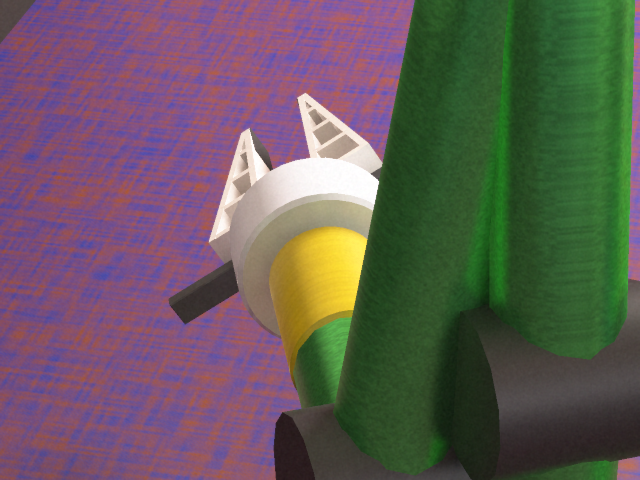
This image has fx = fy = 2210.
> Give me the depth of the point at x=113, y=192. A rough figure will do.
It's roughly 1148 mm from the lens.
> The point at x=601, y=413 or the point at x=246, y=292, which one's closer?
The point at x=601, y=413.
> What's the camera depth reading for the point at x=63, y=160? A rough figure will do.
1178 mm, roughly.
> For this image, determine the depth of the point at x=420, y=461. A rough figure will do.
Depth: 691 mm.
